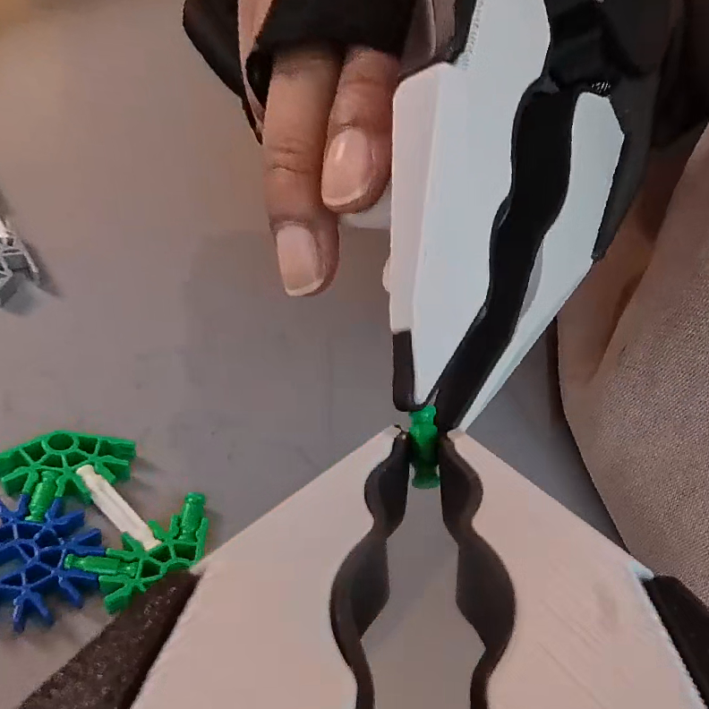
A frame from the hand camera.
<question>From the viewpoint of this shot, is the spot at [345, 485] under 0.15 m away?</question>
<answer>yes</answer>
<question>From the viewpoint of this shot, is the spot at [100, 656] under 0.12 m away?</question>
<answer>yes</answer>
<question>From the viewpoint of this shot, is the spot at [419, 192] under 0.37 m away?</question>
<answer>yes</answer>
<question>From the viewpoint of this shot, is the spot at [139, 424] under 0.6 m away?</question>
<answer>yes</answer>
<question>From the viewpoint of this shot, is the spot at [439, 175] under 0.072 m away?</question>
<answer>no</answer>
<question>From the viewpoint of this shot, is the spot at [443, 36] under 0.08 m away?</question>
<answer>no</answer>
